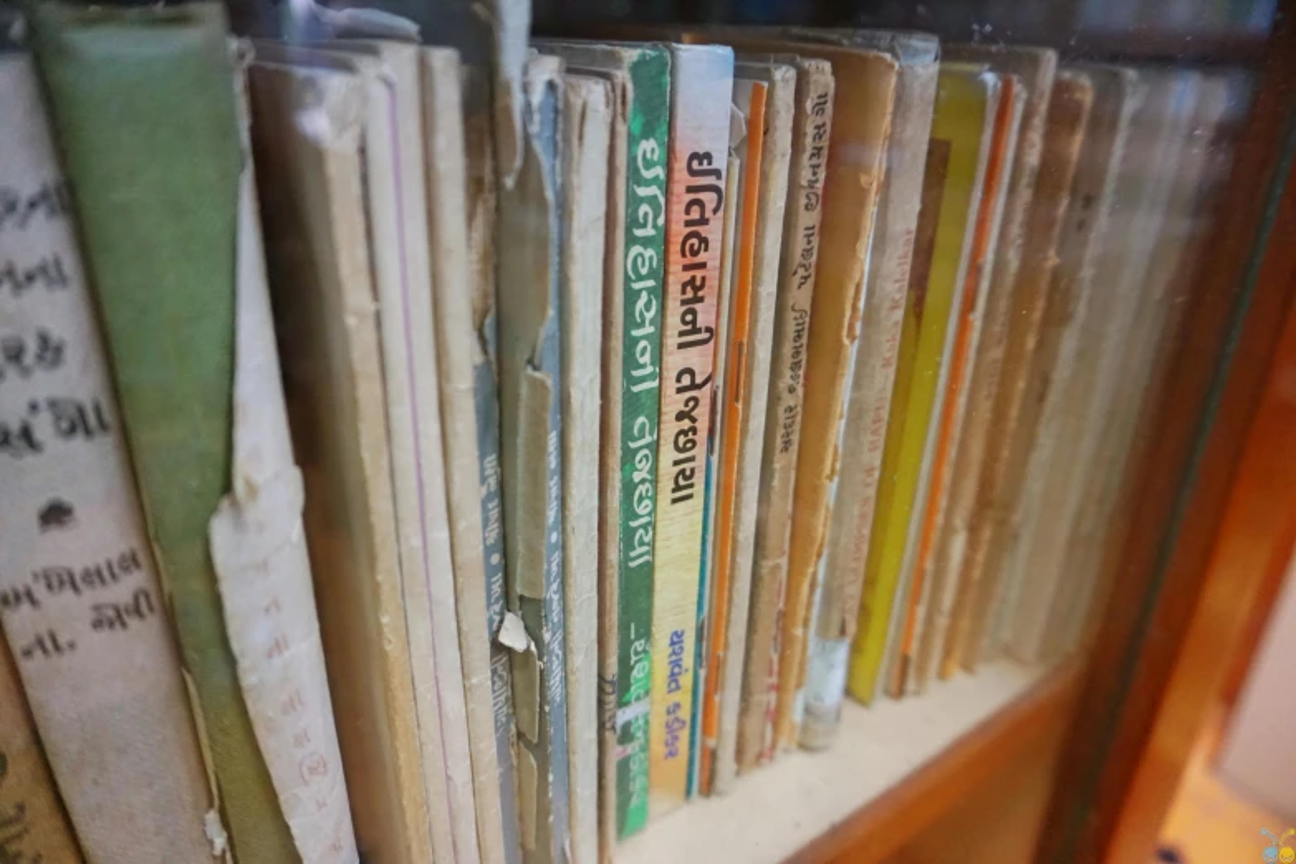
How far is the book spine seen at (537, 467) from where the picture was taken? (in cm) Digits only.

29.2

What's the straight distance from the cream colored book seen at (752, 389) over to the beige book spine seen at (275, 576)? (in cm) Digits only.

14.5

Check whether the distance from the camera to the cream colored book seen at (752, 389) is below 76 centimeters.

yes

Can you see whether the orange book spine seen at (734, 434) or the beige book spine seen at (275, 576) is farther from the camera?

orange book spine

When you look at this picture and think about how far things are from the camera, which would you say is nearer, the surface at (720, 672) or the surface at (350, 136)?

surface at (350, 136)

At what distance from the camera does the surface at (998, 25) appear? (in cm) Digits only.

39.5

